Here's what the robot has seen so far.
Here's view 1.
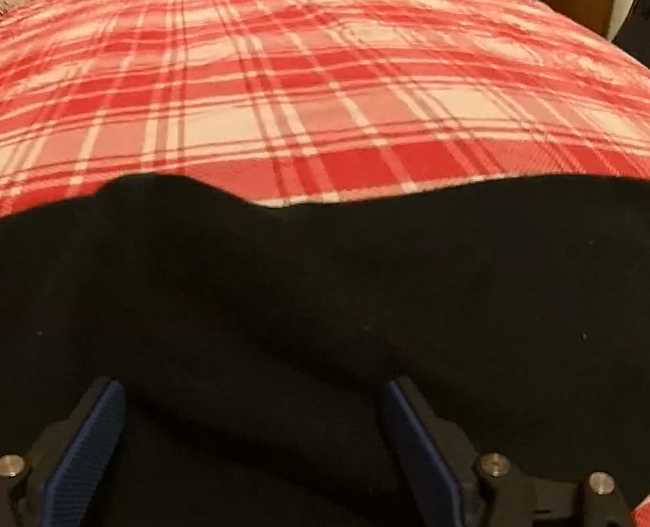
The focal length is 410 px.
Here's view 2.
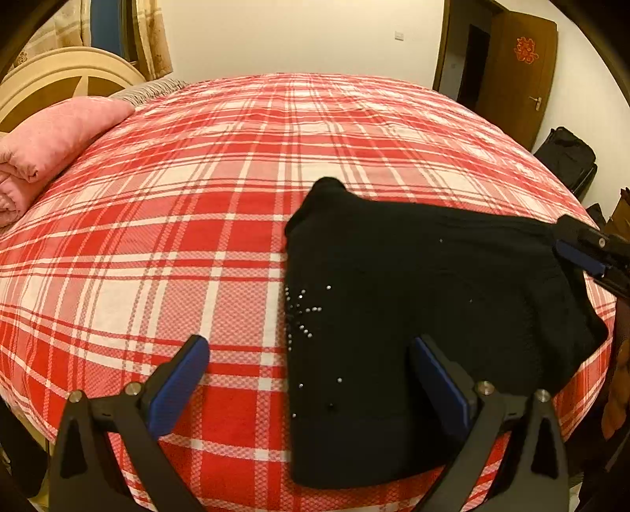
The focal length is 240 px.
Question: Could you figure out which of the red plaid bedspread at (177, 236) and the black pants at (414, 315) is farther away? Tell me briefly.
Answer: The farther one is the red plaid bedspread.

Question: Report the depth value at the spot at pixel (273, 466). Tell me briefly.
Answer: I'd estimate 88 millimeters.

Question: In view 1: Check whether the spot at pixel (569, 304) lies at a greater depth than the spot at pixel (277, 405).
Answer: Yes

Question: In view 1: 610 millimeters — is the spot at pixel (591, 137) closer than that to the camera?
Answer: Yes

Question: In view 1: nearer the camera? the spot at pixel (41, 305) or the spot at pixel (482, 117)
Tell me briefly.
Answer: The spot at pixel (41, 305) sits closer.

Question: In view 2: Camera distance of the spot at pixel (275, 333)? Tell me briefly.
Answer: It's 128 millimeters away.

